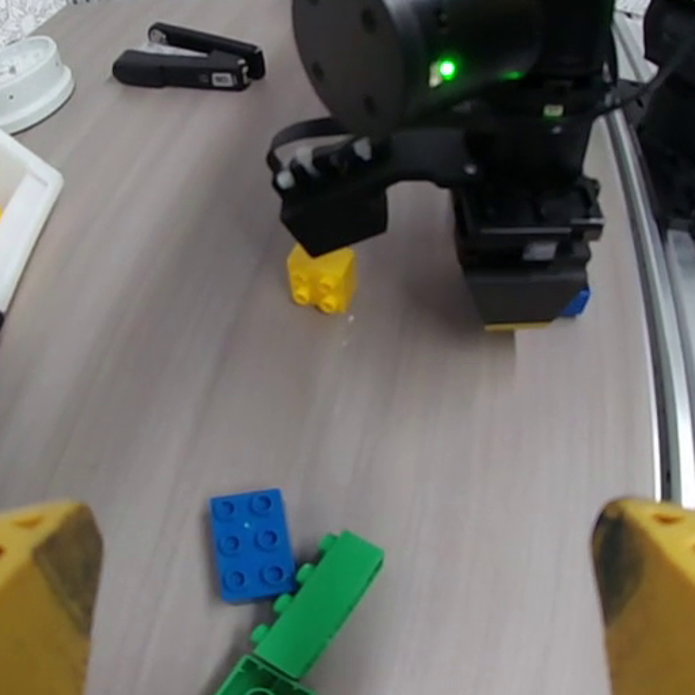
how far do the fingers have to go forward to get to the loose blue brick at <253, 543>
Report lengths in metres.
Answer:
0.080 m
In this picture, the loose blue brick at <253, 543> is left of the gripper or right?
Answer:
Left
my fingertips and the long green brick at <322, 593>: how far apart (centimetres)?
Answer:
12.6 cm
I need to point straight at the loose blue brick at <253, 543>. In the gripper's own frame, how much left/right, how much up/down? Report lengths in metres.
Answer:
0.036 m left; 0.116 m down
